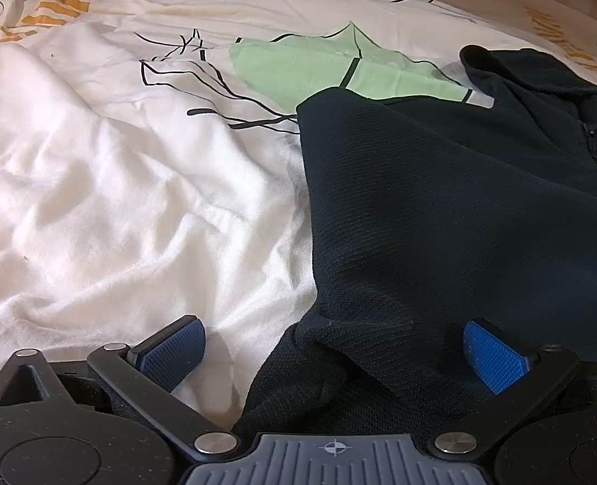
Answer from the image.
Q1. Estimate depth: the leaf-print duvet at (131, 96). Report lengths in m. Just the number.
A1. 0.223

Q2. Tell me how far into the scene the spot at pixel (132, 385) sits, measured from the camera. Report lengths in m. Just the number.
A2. 0.079

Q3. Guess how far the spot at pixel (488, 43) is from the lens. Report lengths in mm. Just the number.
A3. 437

